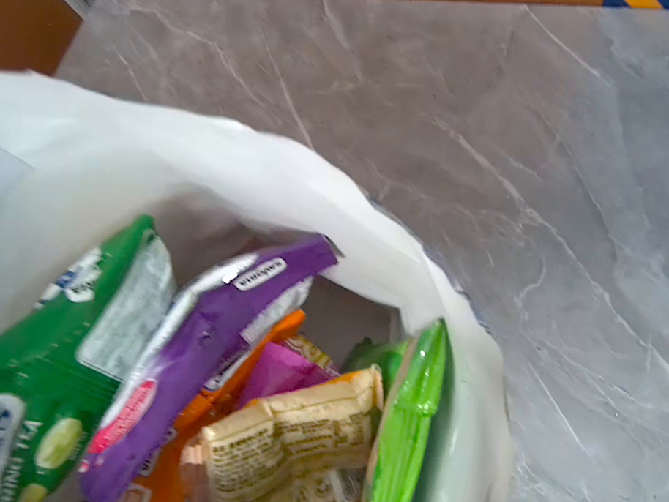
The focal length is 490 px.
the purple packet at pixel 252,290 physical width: 3.6 centimeters.
